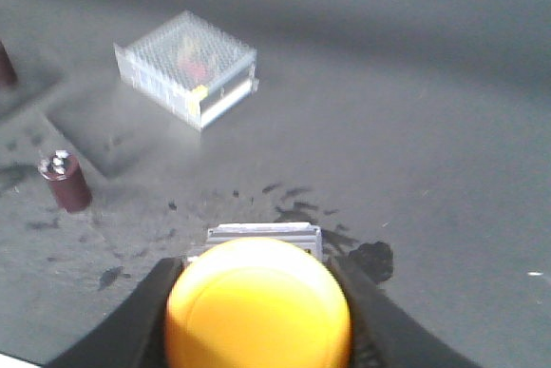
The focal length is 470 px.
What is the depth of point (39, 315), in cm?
36.3
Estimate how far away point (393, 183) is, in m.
0.467
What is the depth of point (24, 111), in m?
0.505
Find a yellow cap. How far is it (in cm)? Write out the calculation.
Location: (259, 328)
Edge pixels: (166, 328), (350, 328)
Apparent span = 350 - 166 = 184 px
Real span ≈ 3.6 cm
Distance from the camera = focal length * real span / apparent span = 470 * 3.6 / 184 = 9.2 cm
